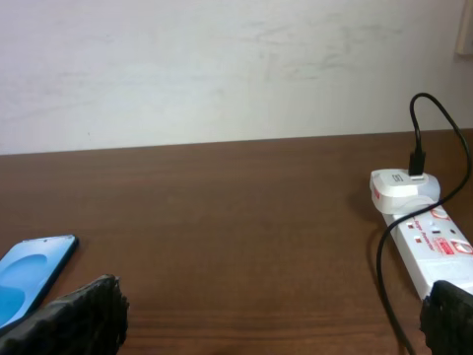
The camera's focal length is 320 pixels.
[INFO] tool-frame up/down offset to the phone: Down 6.4 inches
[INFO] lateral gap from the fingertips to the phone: Left 10.4 inches
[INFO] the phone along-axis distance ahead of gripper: 6.3 inches
